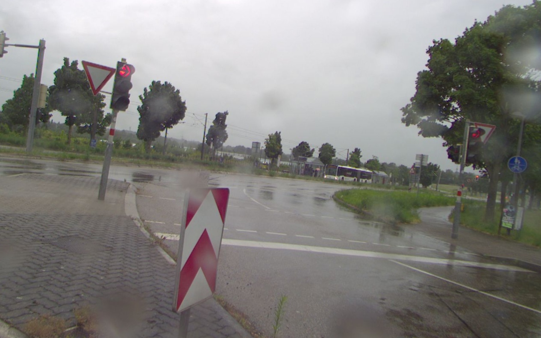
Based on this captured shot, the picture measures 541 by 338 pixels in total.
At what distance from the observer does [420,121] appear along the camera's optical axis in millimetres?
21534

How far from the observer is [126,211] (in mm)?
9113

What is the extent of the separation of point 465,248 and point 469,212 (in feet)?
40.8

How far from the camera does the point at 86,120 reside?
57.8 meters

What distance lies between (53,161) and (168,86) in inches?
1204

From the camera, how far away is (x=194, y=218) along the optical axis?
9.71 m

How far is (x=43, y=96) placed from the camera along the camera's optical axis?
20.0 metres

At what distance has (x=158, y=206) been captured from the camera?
10.9 metres

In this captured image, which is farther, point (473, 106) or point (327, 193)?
point (327, 193)

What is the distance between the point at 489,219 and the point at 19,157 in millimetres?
21803

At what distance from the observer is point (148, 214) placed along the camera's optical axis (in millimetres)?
9410

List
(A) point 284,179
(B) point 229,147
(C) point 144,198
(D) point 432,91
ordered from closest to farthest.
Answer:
(B) point 229,147 < (C) point 144,198 < (D) point 432,91 < (A) point 284,179

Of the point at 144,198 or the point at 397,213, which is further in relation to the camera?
the point at 397,213

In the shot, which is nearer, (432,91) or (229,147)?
(229,147)

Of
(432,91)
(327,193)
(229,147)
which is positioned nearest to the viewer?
(229,147)

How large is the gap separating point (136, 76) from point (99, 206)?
3.12 m

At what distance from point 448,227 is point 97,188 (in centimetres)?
1344

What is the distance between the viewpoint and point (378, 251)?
952cm

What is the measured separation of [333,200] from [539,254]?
37.7 feet

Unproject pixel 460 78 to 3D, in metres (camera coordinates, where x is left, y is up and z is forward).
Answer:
(-7.64, 3.56, 17.91)

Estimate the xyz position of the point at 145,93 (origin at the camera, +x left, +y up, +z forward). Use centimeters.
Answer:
(1514, 873, 4948)

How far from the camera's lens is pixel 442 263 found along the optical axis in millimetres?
9529

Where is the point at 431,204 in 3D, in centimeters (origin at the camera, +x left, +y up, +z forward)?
(-1082, -225, 3009)
